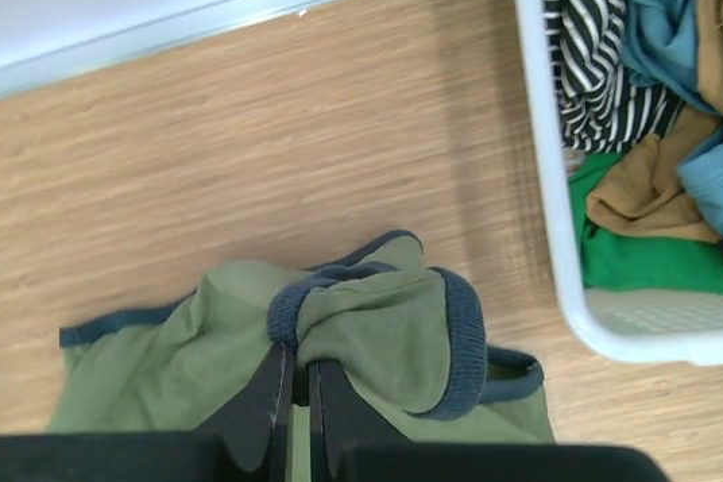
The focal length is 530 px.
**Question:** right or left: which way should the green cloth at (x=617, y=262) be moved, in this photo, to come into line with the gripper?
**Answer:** Left

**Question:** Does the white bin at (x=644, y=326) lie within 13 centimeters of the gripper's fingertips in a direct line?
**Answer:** No

